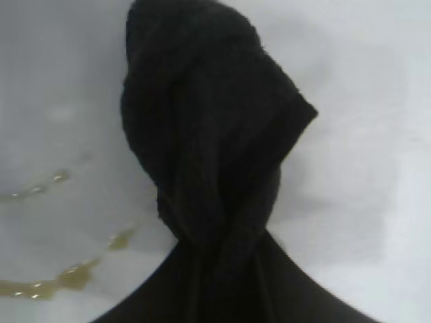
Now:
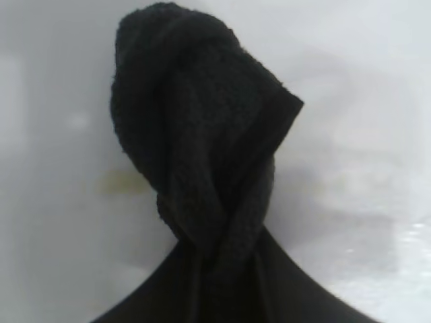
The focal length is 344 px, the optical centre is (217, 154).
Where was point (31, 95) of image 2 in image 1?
out of view
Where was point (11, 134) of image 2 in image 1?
out of view
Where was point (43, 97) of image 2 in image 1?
out of view
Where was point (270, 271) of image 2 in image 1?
on the gripper
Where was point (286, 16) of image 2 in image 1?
out of view
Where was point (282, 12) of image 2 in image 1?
out of view
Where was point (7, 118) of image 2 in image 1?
out of view
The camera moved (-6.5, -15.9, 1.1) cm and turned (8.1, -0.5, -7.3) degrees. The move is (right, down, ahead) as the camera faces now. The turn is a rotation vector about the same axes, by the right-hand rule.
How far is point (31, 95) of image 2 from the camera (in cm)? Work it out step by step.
Match in image 1: out of view, so can't triangulate
Depth ≈ 13.0 cm
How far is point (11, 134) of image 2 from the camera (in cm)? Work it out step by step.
Match in image 1: out of view, so can't triangulate
Depth ≈ 13.1 cm
